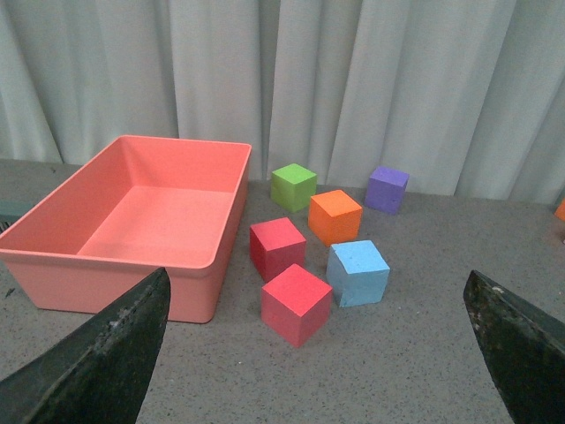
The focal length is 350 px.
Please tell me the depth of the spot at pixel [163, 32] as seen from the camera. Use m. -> 0.621
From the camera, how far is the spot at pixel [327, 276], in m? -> 0.493
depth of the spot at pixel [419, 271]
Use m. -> 0.526
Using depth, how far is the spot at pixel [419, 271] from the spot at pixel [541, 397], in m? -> 0.479
